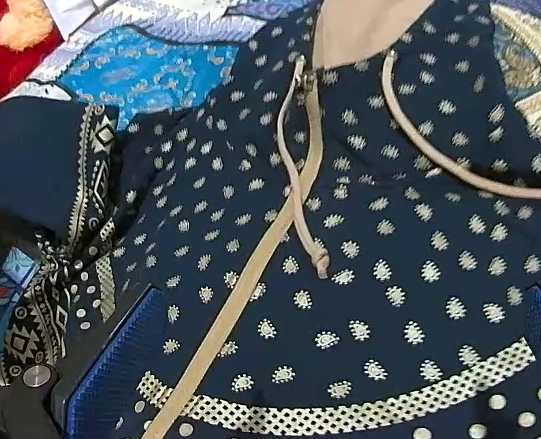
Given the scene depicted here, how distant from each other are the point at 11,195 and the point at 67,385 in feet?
1.157

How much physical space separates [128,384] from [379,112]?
25.0cm

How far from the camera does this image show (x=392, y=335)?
0.708 ft

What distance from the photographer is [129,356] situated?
0.098 metres

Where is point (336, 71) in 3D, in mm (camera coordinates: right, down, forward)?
(46, -107, 288)

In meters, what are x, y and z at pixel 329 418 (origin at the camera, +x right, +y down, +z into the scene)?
(0.026, 0.102, 0.196)

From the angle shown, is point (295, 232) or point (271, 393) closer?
point (271, 393)

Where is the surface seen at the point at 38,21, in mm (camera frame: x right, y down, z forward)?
(-372, -281, 520)

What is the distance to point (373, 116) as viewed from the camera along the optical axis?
285mm

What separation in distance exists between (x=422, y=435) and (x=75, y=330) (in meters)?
0.250

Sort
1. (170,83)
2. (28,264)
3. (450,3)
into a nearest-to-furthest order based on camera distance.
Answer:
(450,3) < (28,264) < (170,83)

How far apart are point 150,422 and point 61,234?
20.0 centimetres

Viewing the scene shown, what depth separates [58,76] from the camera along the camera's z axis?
0.415 metres

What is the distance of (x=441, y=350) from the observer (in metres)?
0.203

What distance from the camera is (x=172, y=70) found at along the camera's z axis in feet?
1.443

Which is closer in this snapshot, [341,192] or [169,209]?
[341,192]

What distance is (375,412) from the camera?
0.194 m

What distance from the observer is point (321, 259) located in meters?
0.251

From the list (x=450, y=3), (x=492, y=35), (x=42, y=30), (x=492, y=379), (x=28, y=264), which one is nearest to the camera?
(x=492, y=379)

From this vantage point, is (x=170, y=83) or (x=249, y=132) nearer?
(x=249, y=132)

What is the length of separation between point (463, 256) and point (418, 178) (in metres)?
0.065

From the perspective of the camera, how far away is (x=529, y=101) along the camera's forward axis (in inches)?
10.50

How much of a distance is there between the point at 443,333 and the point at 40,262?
351 millimetres
